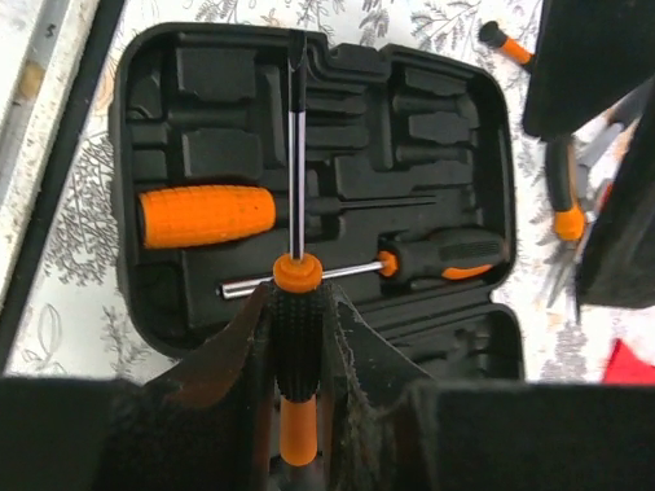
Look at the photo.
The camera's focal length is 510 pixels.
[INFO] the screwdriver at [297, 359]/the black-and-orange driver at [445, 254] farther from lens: the black-and-orange driver
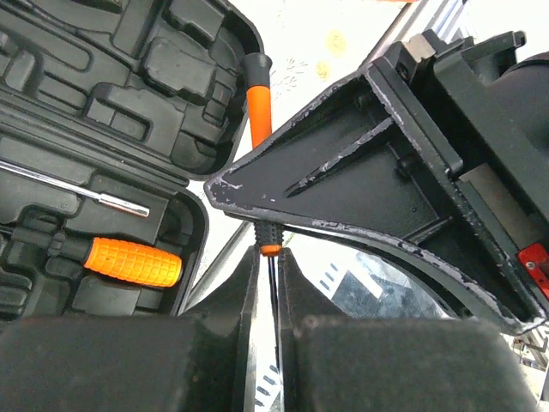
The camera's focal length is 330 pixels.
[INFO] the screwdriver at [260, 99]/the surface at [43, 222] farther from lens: the surface at [43, 222]
